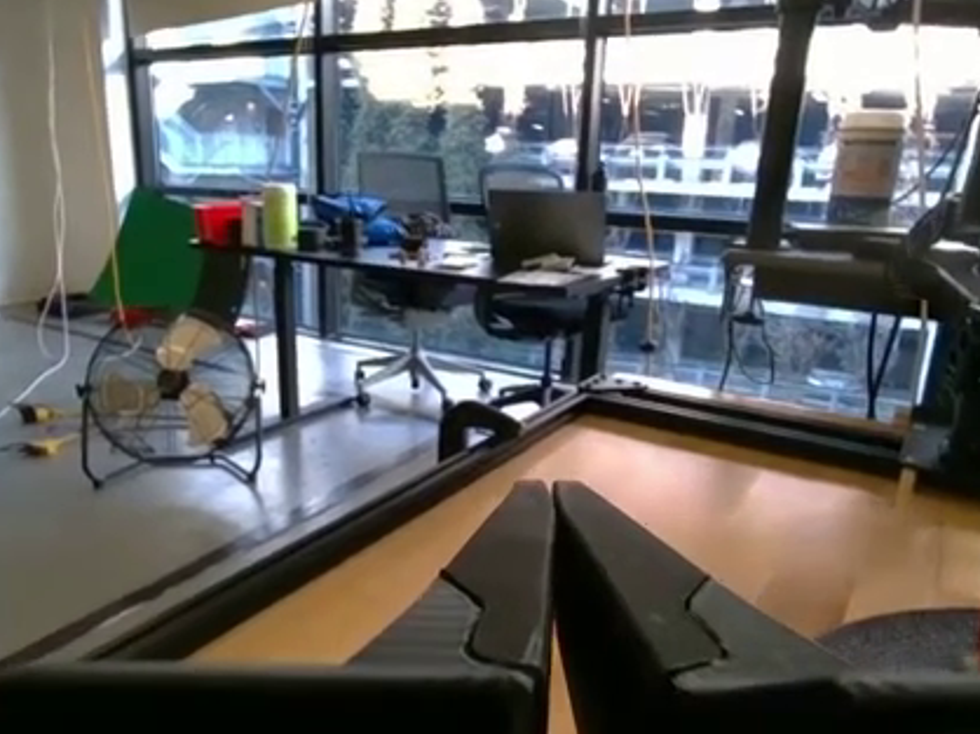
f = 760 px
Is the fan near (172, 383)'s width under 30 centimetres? no
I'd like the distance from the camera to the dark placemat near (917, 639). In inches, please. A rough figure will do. 17 inches
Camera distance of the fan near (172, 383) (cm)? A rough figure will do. 237 centimetres
